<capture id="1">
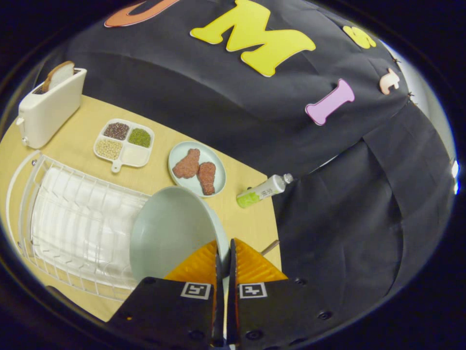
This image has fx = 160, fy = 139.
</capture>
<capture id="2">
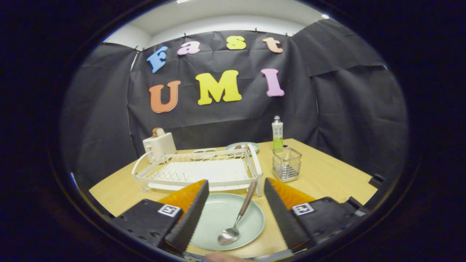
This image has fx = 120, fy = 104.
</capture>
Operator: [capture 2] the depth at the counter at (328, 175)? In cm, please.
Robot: 27.6 cm
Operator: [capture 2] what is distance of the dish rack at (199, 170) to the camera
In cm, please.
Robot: 42.6 cm
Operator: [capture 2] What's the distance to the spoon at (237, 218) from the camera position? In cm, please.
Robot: 17.0 cm
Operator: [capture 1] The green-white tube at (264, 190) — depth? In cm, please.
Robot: 46.6 cm
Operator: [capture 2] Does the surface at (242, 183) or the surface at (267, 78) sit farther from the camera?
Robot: the surface at (267, 78)
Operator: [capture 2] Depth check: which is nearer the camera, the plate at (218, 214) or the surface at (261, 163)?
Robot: the plate at (218, 214)
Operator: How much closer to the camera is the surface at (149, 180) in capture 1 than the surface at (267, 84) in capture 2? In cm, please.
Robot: 47.7 cm
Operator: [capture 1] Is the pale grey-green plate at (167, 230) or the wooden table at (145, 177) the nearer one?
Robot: the pale grey-green plate
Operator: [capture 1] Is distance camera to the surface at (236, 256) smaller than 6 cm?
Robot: no
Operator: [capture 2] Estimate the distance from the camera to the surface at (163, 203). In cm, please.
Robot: 7.0 cm
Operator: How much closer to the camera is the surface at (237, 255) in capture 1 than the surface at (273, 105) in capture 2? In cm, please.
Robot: 77.3 cm
